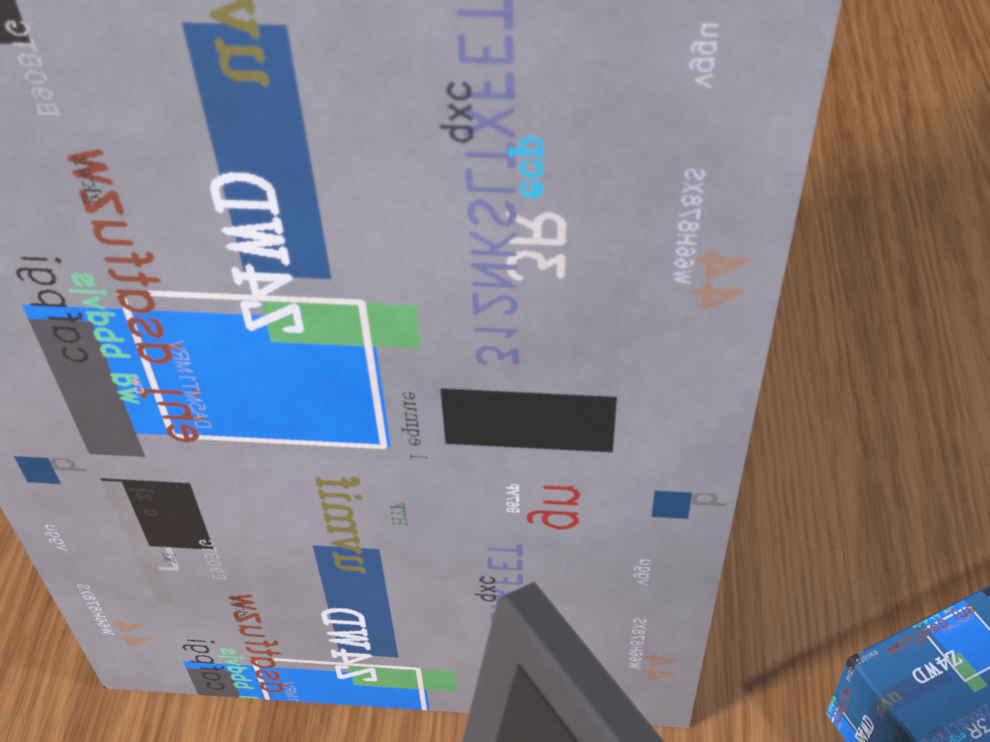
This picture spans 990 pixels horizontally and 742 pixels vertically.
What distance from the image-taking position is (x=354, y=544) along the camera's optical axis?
0.33 meters

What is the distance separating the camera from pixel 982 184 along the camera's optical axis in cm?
57.3

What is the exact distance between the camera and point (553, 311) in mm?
258

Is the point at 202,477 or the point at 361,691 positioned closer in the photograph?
the point at 202,477

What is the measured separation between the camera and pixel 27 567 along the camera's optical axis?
447mm

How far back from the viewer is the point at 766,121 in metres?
0.22

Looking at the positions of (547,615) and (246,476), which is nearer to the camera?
(547,615)

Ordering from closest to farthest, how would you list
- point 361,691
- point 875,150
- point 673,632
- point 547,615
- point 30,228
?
1. point 547,615
2. point 30,228
3. point 673,632
4. point 361,691
5. point 875,150

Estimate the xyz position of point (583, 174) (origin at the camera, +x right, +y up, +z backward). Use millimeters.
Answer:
(17, 37, -230)

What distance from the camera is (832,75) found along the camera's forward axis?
632mm

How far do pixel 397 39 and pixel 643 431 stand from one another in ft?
0.38

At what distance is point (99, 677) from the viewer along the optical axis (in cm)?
40.8

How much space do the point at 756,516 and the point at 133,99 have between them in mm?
299

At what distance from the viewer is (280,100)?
22.3 cm

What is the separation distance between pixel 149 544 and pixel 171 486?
0.104 ft

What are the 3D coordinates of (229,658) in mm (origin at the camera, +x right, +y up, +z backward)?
(-84, -91, -389)

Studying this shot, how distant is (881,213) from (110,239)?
403mm

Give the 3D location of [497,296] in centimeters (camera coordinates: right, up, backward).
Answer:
(0.1, 1.6, -25.6)

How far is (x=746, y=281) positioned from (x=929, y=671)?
18.1 cm

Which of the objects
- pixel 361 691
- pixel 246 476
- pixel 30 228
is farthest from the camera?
pixel 361 691

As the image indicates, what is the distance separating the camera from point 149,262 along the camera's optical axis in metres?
0.26

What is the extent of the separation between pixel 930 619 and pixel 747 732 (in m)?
0.07
